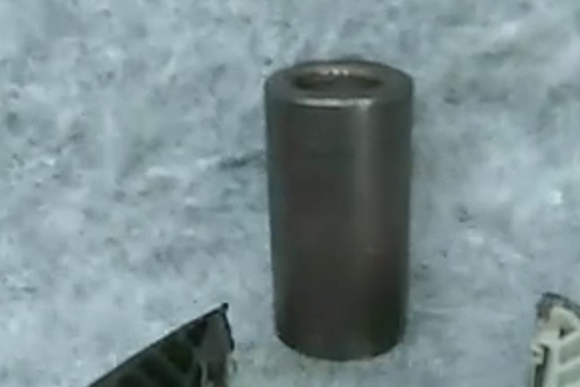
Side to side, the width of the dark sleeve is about 17 mm.
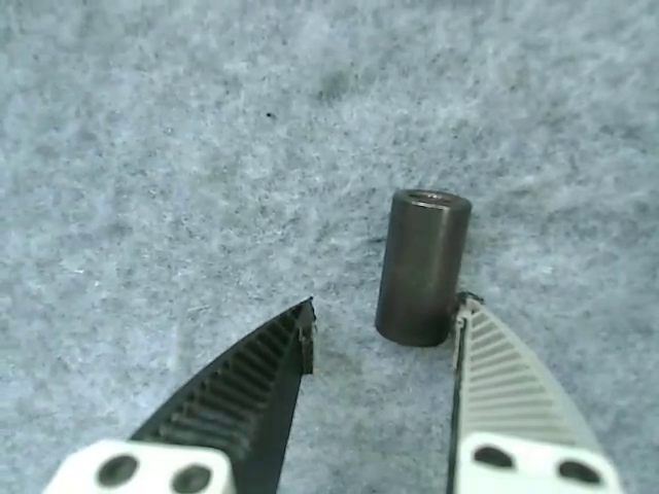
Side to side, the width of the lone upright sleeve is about 21 mm.
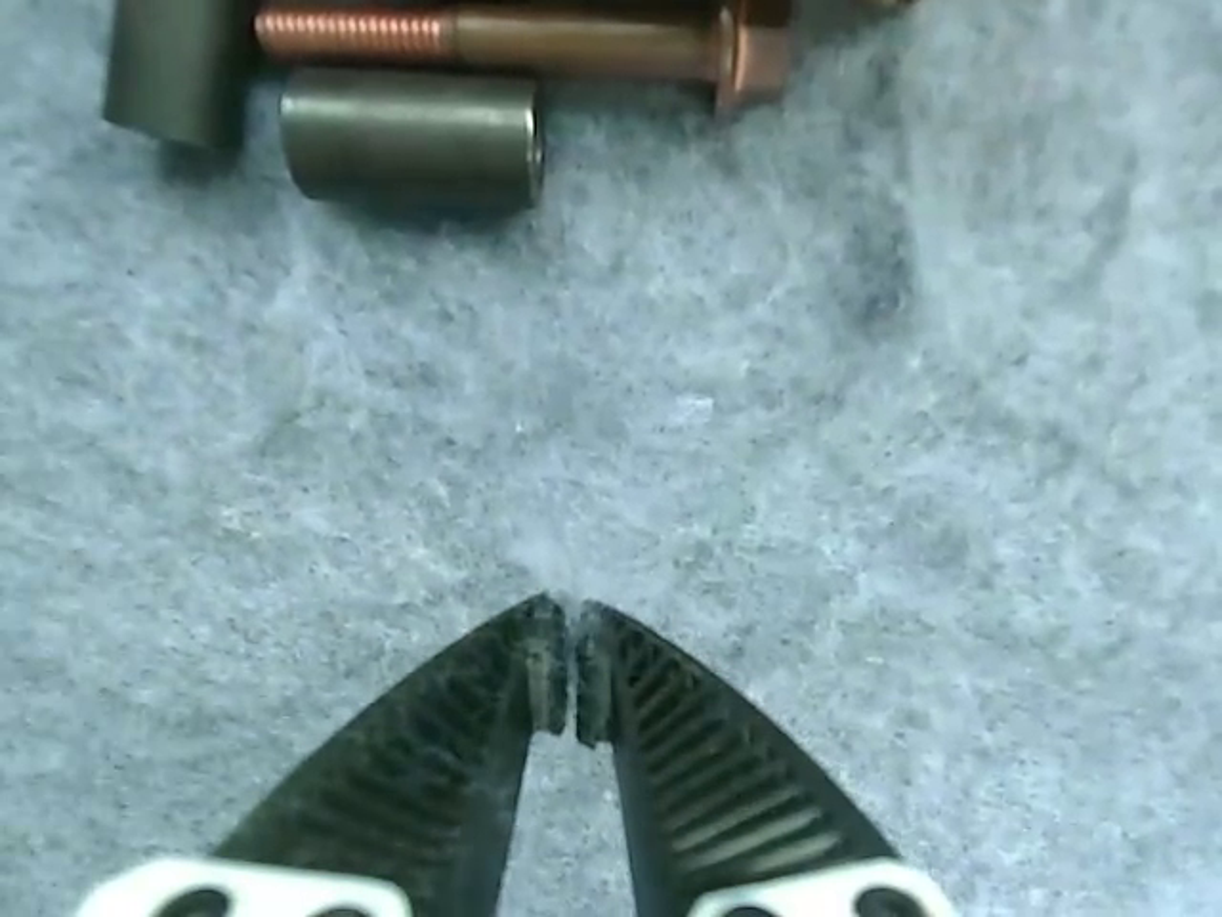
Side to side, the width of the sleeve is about 22 mm.
